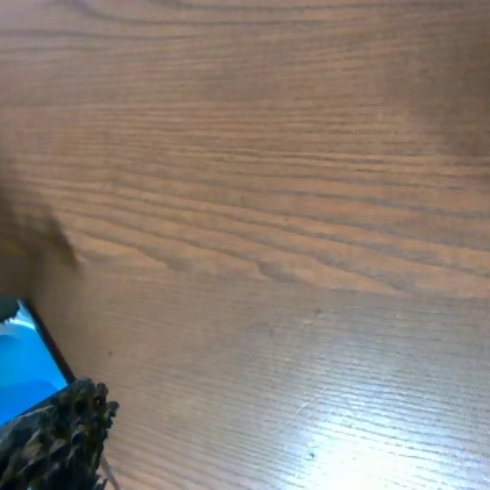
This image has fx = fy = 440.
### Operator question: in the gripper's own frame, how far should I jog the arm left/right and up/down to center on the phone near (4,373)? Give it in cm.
24.6 centimetres left, 17.2 centimetres down

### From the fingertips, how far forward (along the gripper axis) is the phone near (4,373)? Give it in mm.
204 millimetres

